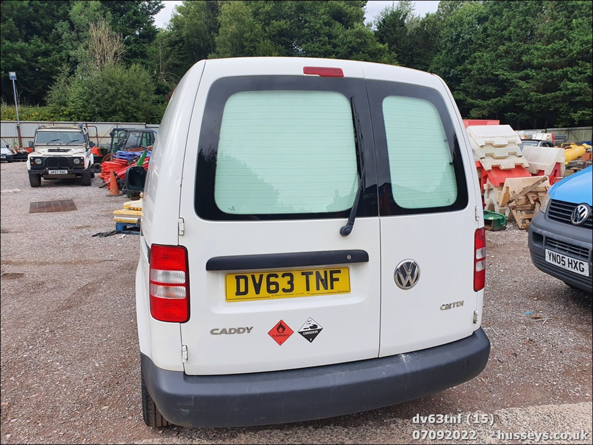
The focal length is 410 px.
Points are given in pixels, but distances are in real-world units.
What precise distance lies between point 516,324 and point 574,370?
2.60 feet

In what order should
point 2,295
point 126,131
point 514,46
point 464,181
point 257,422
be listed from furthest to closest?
point 514,46 → point 126,131 → point 2,295 → point 464,181 → point 257,422

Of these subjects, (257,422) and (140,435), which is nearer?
(257,422)

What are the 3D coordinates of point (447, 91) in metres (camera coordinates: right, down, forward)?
(0.83, -0.72, 2.28)

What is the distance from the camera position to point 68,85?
111ft

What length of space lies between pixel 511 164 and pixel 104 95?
31900mm

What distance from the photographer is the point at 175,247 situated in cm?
176

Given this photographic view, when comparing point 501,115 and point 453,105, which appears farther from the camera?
point 501,115

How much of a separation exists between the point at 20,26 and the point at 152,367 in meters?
35.9

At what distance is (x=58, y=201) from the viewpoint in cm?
1138

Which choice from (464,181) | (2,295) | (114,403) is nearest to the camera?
(464,181)

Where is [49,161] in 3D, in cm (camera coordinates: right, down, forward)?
(-811, -202, 1360)

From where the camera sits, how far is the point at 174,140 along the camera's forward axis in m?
1.82

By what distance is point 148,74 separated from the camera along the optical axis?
35438mm

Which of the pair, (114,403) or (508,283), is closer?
(114,403)

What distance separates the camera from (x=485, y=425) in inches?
95.7

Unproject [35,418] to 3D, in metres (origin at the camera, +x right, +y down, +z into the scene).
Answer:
(-1.55, 1.16, 2.45)

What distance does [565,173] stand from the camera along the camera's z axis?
33.7ft

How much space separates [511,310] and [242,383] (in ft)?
10.8

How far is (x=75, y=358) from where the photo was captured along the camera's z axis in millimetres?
3199

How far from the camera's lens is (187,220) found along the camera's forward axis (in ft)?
5.76

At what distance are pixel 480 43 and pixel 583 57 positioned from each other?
8430 mm

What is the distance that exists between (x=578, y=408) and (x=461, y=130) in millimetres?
1889
